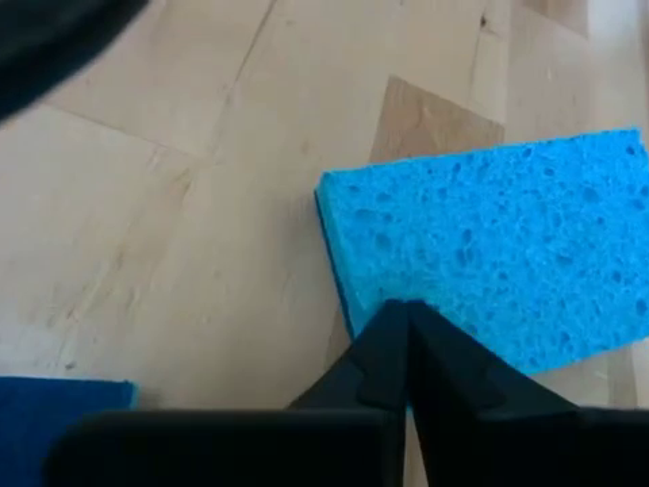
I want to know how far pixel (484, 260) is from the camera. ~91 millimeters.
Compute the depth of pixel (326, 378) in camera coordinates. ~68 millimeters.
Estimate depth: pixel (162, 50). ~103 millimeters.
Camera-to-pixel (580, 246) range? ~94 millimeters.
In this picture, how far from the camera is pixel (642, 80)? ~150 millimeters.
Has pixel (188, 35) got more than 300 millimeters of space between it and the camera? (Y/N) N.
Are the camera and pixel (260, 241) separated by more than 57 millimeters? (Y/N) Y.
